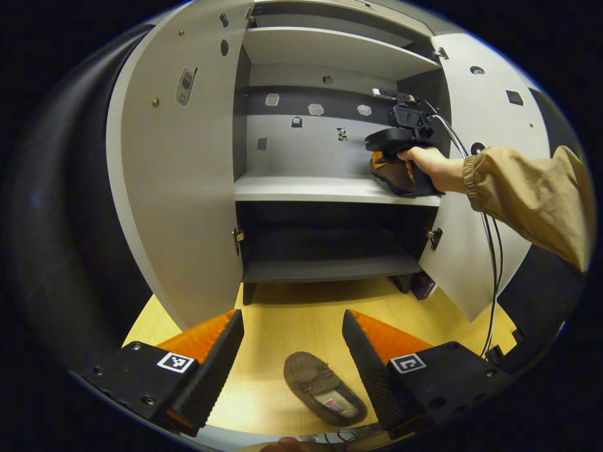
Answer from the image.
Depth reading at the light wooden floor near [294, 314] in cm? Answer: 44.9
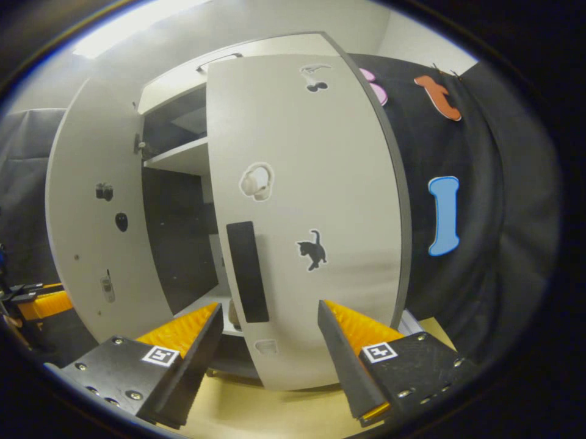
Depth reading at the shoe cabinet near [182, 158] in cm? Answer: 38.9
